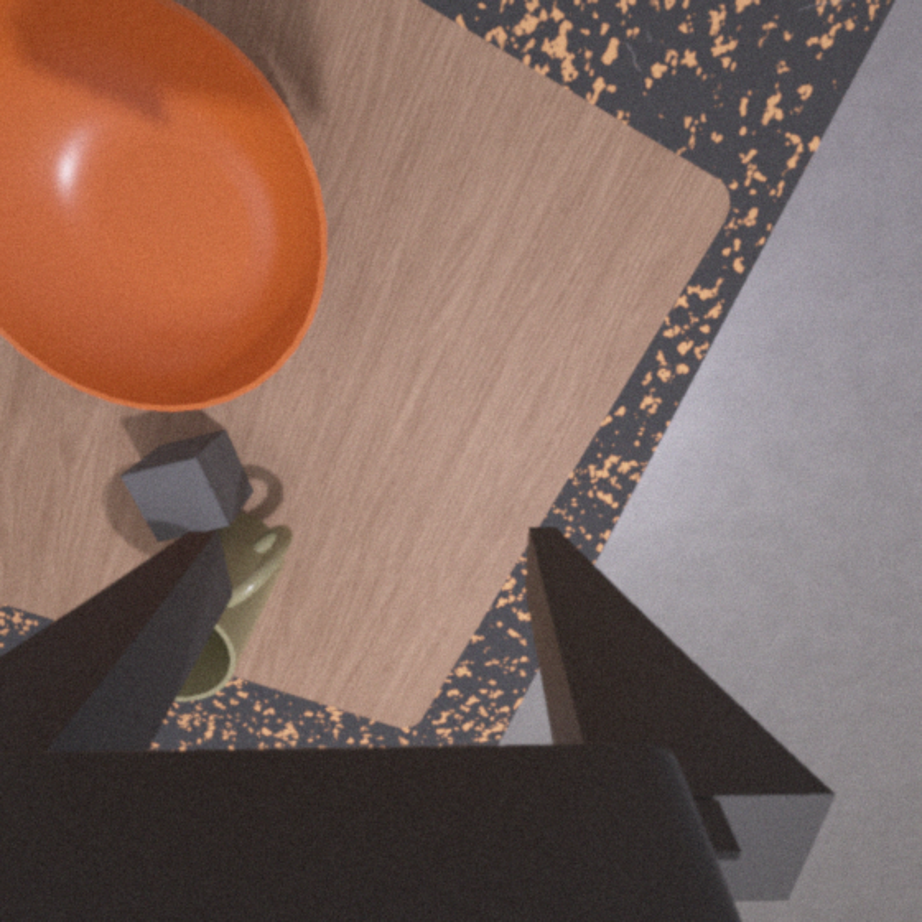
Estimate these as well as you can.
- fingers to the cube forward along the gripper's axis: 186 millimeters
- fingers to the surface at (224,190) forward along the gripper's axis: 233 millimeters
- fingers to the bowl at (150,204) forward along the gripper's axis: 233 millimeters
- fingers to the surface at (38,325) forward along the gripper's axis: 196 millimeters
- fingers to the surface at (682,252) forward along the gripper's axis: 239 millimeters
